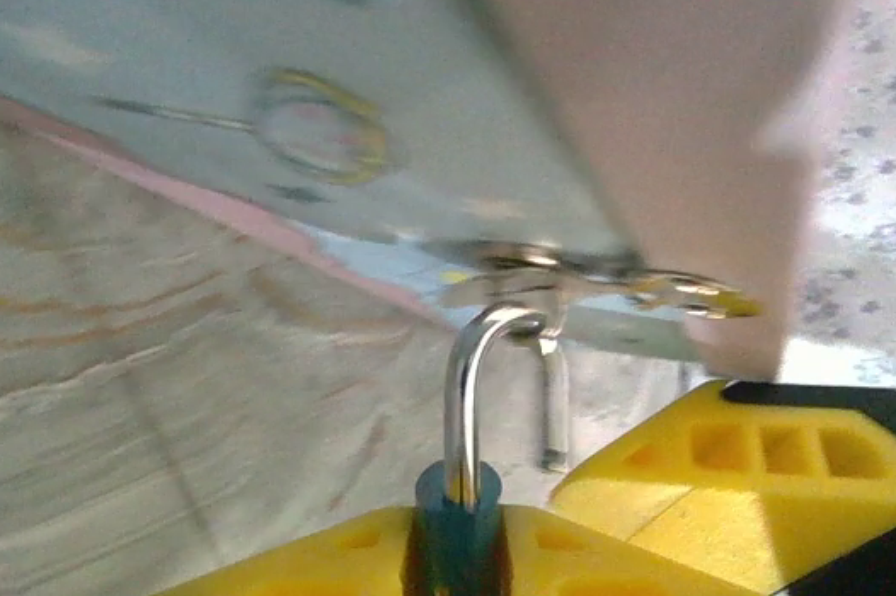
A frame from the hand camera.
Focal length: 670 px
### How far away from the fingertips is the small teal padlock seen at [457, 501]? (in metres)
0.015 m

